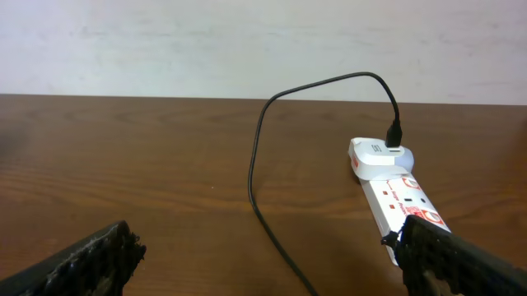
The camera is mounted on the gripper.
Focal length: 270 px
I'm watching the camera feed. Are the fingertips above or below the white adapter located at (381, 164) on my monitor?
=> The fingertips appear below the white adapter located at (381, 164) in the photo.
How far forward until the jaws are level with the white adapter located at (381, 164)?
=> It's 20.9 centimeters.
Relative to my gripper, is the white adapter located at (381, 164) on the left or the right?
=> I'd say right.
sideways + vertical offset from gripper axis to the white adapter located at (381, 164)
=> You'd move 14.2 centimeters to the right and 7.9 centimeters down.
